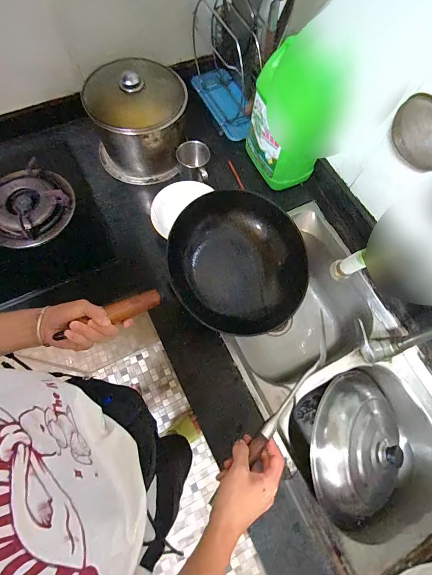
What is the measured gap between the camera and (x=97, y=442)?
0.417 metres

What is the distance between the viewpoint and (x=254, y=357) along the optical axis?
90.8 centimetres

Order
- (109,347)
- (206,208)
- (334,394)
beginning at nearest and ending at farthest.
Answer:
(206,208), (334,394), (109,347)

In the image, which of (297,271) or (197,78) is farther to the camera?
(197,78)

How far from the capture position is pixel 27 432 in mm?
293

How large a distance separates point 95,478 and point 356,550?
558 mm

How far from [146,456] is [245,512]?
0.186m

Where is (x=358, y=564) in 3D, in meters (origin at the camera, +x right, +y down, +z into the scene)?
(0.263, 0.512, 0.570)

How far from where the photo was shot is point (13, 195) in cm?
74.4

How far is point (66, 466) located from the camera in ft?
1.030

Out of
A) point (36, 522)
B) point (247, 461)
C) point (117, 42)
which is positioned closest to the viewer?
point (36, 522)

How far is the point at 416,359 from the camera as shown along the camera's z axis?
0.691 m

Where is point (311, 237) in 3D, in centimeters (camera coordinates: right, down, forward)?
(24.8, -12.8, 80.0)

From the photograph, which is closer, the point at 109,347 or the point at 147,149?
the point at 147,149

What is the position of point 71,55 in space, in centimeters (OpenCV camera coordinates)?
(-38.5, -61.7, 82.2)

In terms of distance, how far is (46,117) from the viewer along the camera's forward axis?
807 millimetres

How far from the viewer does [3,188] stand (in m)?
0.745

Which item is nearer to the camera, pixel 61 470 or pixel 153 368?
pixel 61 470

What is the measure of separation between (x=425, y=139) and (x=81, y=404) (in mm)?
673

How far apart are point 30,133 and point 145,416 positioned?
30.33 inches

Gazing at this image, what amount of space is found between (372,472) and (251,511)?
0.387 meters

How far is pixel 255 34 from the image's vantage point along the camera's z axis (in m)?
0.700

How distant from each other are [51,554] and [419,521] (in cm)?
69.9
